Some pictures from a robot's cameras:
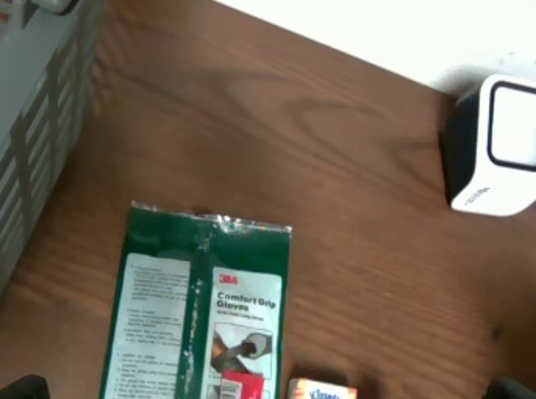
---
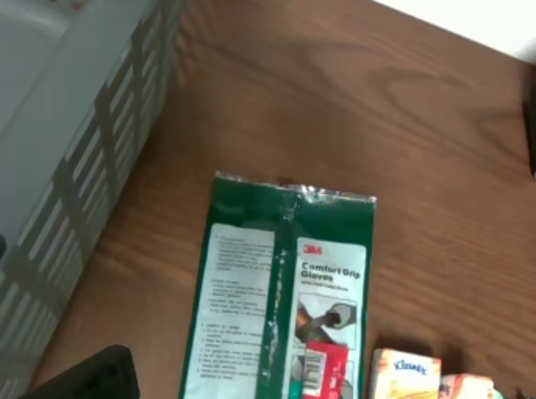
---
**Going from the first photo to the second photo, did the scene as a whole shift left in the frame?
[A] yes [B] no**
B

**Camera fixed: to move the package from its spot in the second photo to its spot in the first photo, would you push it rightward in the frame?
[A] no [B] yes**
A

